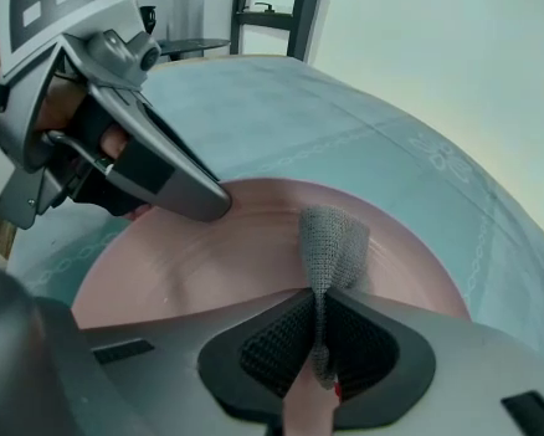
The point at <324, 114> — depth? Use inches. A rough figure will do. 12 inches.
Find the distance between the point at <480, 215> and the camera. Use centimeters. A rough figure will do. 17 centimeters.
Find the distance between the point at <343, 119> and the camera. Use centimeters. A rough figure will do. 29 centimeters.
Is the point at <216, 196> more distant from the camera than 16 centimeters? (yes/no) No.
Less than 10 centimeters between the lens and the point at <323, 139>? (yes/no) No.
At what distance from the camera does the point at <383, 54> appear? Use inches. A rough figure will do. 21 inches.
